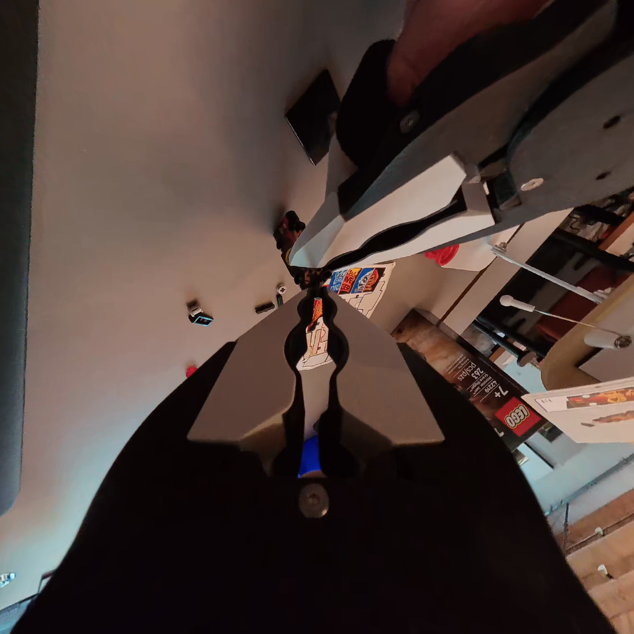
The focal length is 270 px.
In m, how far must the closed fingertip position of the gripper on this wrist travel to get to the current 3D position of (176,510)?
0.119

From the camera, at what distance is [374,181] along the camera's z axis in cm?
8.4

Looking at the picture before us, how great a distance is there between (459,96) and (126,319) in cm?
19.2

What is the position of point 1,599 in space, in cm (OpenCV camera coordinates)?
(-32.9, 29.5, 27.8)

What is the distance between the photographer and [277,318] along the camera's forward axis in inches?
4.20

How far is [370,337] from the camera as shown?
9.7 centimetres

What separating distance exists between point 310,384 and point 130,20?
0.334 meters

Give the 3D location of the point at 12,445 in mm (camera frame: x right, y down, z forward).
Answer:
(-186, 79, 163)

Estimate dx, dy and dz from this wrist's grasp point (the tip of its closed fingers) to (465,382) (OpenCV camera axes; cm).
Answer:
(18.0, 9.5, 17.1)

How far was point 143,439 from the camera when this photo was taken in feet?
0.208

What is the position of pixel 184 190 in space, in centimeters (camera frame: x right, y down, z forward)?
(-7.0, -6.7, 14.0)

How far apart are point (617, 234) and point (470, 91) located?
173.9 centimetres

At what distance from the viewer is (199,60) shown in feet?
0.373

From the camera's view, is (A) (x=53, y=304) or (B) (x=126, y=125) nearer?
(B) (x=126, y=125)

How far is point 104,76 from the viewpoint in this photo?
102mm

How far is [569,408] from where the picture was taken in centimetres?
24.3

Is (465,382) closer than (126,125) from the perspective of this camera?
No

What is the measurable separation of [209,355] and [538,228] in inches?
21.81

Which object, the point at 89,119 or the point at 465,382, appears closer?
the point at 89,119

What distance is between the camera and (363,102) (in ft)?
0.296

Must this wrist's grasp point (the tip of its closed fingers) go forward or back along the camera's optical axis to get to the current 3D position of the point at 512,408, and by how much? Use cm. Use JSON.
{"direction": "forward", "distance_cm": 13.9}

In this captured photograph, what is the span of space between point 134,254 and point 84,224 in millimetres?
24

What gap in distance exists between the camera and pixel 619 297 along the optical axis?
230 mm

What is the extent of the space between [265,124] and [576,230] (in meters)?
2.496

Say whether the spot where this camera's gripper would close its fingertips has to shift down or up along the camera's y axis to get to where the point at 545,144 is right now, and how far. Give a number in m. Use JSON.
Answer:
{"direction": "up", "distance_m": 0.031}

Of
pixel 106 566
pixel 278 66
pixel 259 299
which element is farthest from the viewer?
pixel 259 299

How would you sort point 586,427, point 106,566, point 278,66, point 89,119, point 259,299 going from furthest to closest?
1. point 586,427
2. point 259,299
3. point 278,66
4. point 89,119
5. point 106,566
